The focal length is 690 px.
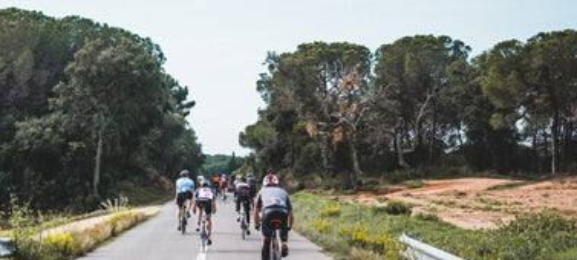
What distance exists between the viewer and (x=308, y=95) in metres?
56.0

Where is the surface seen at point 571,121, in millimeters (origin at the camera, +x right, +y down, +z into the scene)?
(22805, -724, 60289)

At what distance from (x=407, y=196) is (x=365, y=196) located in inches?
179

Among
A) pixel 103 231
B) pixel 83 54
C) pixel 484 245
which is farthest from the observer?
pixel 83 54

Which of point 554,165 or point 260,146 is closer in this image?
point 554,165

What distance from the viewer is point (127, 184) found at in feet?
245

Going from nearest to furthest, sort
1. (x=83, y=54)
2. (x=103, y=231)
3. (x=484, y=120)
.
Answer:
(x=103, y=231), (x=83, y=54), (x=484, y=120)

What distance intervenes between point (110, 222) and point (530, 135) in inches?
2248

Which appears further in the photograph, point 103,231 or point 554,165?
point 554,165

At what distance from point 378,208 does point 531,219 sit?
12.8 metres

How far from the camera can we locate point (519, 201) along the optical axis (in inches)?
1566

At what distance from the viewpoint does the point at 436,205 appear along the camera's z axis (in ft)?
120

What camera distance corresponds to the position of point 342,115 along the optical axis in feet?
174

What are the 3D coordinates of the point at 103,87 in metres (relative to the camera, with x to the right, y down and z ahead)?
(-14.51, -3.30, 53.00)

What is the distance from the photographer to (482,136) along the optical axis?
7163cm

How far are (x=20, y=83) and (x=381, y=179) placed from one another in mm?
32823

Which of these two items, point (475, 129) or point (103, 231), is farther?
point (475, 129)

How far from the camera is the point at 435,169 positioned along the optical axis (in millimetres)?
71423

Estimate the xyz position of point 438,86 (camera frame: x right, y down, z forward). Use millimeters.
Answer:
(15652, -4650, 76248)

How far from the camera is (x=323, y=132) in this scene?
54545mm

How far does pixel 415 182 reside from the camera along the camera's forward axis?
5834 centimetres

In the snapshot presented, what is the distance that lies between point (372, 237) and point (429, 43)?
211 ft

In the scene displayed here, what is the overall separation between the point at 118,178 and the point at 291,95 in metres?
17.5
